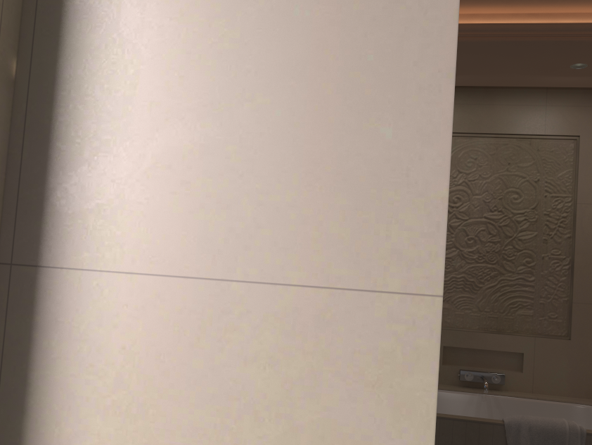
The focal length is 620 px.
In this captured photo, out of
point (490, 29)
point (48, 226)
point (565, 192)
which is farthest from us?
point (565, 192)

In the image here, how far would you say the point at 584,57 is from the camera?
3499 millimetres

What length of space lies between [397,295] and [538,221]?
383 cm

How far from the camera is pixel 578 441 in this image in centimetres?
293

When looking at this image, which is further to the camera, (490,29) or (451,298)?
(451,298)

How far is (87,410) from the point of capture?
647 millimetres

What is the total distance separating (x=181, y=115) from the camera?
2.17ft

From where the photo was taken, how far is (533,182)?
164 inches

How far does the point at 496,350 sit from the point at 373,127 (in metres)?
3.77

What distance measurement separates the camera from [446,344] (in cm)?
412

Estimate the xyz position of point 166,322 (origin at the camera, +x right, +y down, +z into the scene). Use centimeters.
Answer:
(-13, 10, 64)

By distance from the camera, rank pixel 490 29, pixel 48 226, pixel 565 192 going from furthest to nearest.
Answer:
pixel 565 192 → pixel 490 29 → pixel 48 226

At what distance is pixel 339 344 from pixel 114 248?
0.84 feet

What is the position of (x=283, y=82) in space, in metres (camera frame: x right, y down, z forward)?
(-0.01, -0.14, 0.65)

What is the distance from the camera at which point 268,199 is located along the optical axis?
64cm

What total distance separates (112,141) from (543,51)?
130 inches

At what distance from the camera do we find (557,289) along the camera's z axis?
160 inches

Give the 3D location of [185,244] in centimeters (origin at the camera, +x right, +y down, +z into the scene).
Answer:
(-11, 2, 65)

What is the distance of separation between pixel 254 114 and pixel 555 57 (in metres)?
3.34

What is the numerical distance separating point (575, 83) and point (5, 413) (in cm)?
401

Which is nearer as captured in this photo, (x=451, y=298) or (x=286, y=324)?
(x=286, y=324)

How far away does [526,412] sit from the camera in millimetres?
3820

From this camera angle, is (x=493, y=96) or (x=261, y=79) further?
(x=493, y=96)
